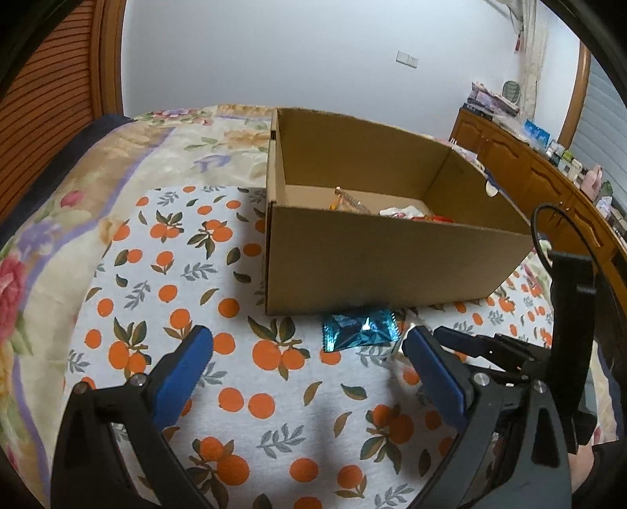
If this photo were printed and then turned round through a full circle, which side would the orange-print cloth seen at (176, 254) be on, left or right?
Answer:
left
Would tapping the orange-print cloth seen at (176, 254) from the right move it closer to the middle of the image?
Answer:
no
